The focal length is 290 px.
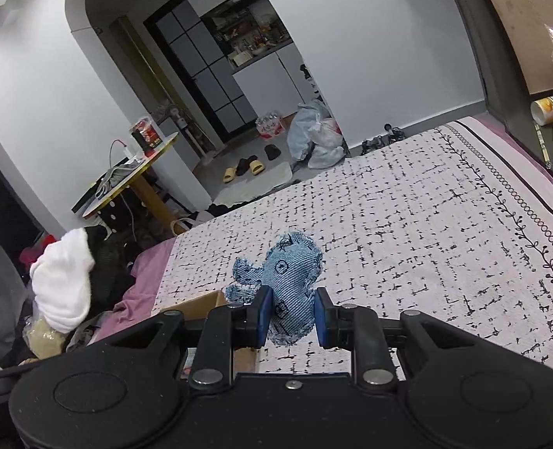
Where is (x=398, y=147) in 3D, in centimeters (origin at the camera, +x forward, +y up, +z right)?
(63.2, 18.4, 29.0)

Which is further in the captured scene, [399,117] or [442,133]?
[399,117]

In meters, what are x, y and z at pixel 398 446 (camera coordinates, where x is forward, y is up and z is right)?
(0.035, -0.038, 0.020)

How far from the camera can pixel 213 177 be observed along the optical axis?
2746 millimetres

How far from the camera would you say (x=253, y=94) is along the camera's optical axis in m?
2.67

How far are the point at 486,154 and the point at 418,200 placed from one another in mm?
177

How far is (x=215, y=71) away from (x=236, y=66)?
1.835 ft

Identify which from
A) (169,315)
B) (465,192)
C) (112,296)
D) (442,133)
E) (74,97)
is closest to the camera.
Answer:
(169,315)

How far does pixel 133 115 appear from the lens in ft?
5.66

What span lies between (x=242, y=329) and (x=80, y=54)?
2147 millimetres

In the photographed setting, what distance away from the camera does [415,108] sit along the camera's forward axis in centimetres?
141.7

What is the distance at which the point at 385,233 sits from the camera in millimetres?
469

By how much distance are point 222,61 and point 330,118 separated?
196.9 centimetres

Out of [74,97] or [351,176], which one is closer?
[351,176]

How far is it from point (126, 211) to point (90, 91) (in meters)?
0.88

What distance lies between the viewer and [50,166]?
1.43 m

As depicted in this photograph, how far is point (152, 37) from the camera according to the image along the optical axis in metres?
2.74

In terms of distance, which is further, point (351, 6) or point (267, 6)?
point (267, 6)

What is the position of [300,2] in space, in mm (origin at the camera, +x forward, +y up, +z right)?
(1150, 1118, 103)

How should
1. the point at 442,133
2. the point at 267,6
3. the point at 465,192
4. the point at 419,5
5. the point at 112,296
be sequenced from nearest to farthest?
the point at 465,192, the point at 442,133, the point at 112,296, the point at 419,5, the point at 267,6

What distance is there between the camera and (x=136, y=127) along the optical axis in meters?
1.15

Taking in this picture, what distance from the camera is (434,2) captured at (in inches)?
39.55

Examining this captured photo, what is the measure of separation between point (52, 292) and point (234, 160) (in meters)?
2.28
